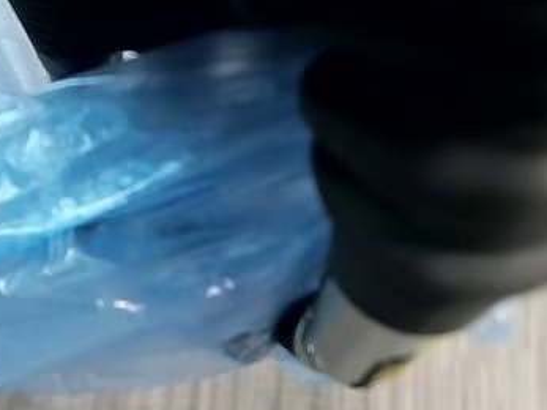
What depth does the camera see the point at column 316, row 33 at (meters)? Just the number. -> 0.072
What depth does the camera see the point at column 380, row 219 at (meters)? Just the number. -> 0.064
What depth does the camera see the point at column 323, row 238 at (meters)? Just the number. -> 0.096
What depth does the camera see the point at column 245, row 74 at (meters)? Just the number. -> 0.107
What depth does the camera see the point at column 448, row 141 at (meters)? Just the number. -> 0.056
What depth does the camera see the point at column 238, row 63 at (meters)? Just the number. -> 0.109
